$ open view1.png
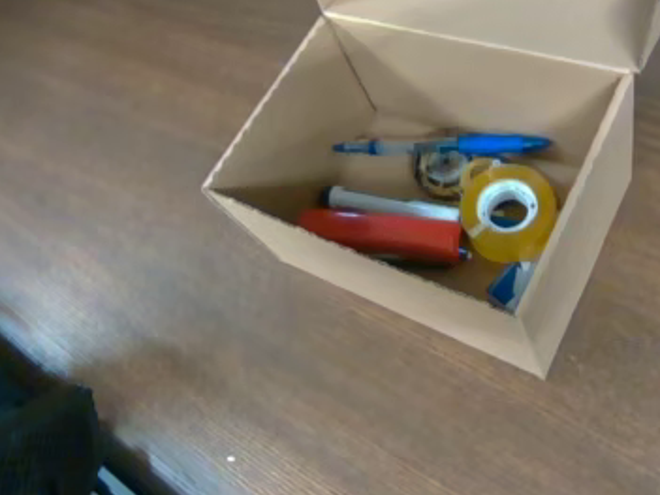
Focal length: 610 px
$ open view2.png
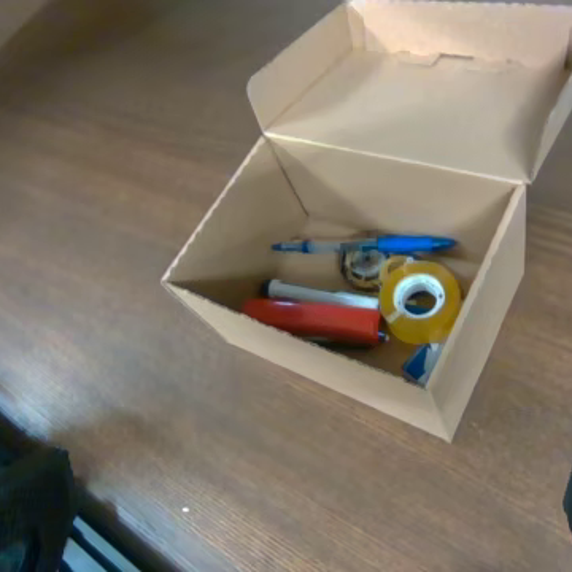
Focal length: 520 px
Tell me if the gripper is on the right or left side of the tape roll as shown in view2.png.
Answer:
left
